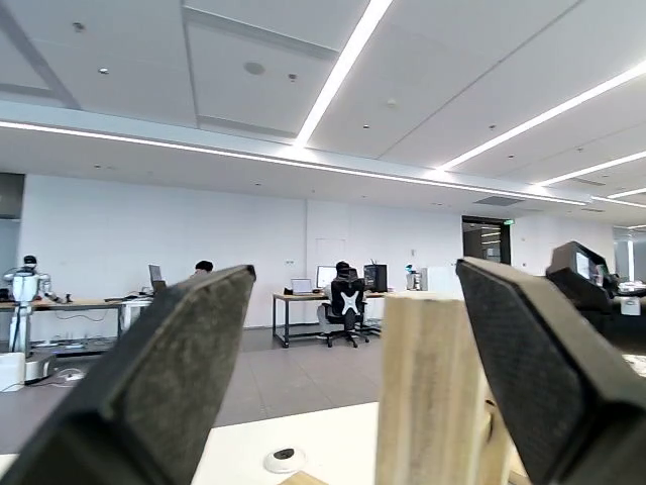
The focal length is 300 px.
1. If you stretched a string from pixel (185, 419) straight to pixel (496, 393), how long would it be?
7.1cm
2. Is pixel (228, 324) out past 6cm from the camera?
yes
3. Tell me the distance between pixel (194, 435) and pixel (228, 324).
2.4cm
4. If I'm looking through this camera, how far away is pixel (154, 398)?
5.3cm
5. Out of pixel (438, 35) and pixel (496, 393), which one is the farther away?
pixel (438, 35)
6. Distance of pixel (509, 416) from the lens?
7.1cm
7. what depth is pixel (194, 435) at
6.3cm
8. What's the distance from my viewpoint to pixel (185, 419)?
6.0cm
